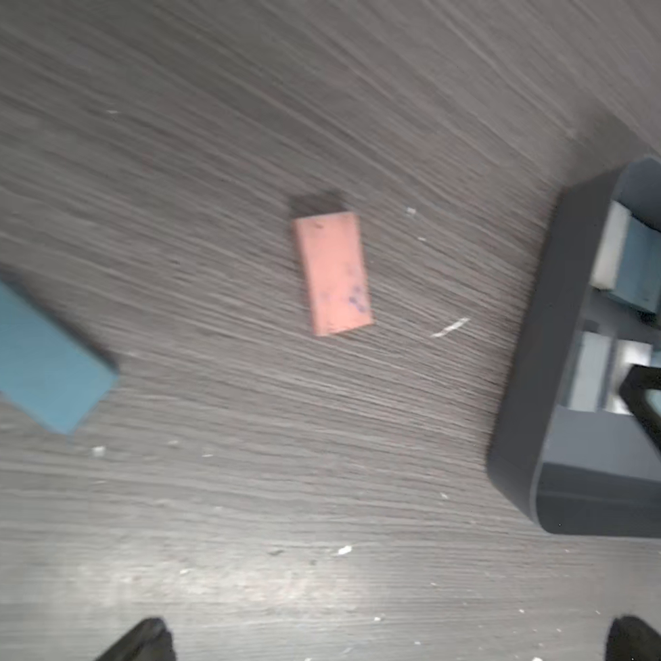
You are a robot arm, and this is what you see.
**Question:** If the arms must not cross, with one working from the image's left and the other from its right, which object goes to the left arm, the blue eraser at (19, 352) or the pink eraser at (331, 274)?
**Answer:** the blue eraser

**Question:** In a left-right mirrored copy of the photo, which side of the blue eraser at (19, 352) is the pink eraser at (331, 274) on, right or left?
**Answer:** left

